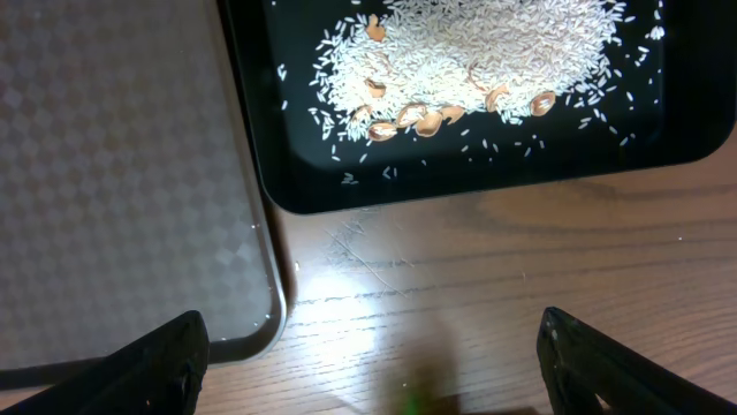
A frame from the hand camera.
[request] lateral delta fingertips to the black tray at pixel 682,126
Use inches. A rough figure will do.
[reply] 8 to the right
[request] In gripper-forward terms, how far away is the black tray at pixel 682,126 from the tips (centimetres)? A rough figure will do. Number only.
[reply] 17
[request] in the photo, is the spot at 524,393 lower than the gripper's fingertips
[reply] yes
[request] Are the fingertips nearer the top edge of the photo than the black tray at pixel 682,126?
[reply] no
